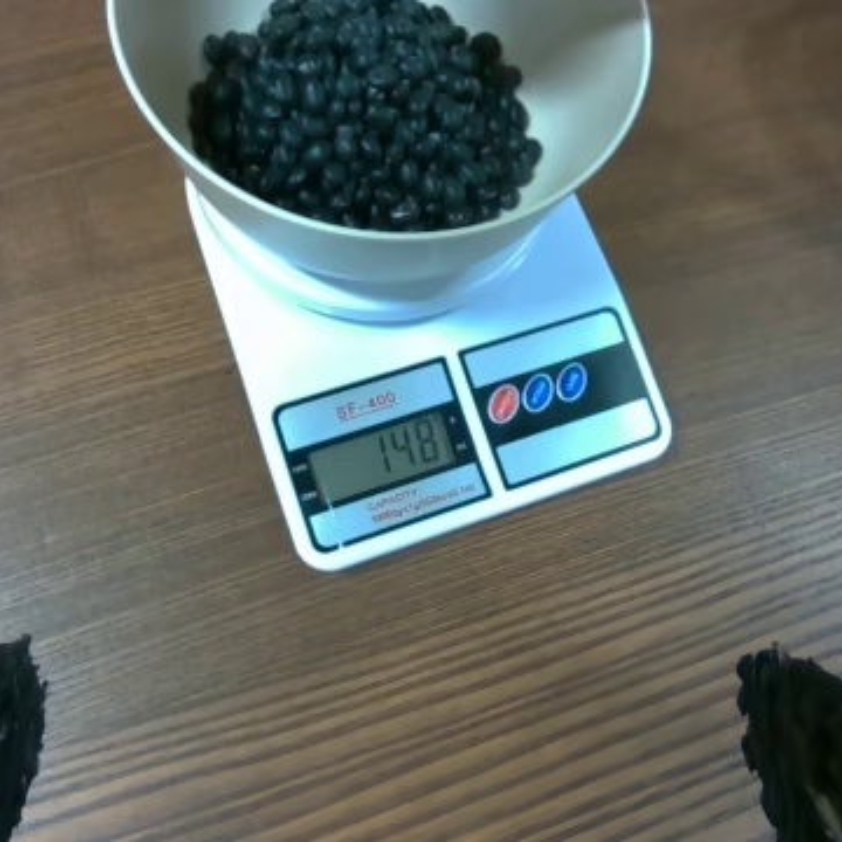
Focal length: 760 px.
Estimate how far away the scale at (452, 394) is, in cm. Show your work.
True size ≈ 15.1 cm
Edge pixels: (245, 383), (607, 262)
Apparent size = √((607 - 245)² + (383 - 262)²) = 382 px
Depth = focal length · true size / apparent size = 760 · 15.1 / 382 = 30.0 cm
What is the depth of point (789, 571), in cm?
30.2
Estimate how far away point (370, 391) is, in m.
0.281
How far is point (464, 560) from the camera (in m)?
0.289
